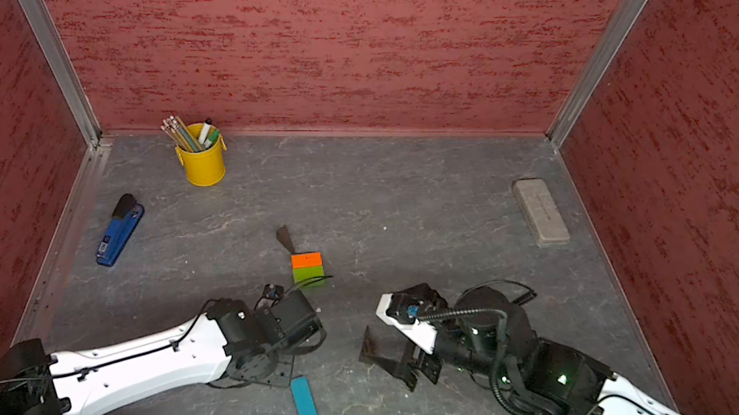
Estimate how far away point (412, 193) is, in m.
1.126
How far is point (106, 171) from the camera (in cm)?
116.1
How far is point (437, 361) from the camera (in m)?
0.642
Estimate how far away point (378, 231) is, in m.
1.056
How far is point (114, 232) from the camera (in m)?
0.995
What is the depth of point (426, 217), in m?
1.078
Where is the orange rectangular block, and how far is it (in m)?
(304, 259), 0.977 m
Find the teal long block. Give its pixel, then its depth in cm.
(301, 389), 83.4 cm
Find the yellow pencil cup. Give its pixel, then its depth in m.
(204, 168), 1.109 m
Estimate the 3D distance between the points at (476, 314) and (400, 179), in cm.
61.0
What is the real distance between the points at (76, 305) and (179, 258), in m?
0.211
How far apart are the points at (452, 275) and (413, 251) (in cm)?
9.2
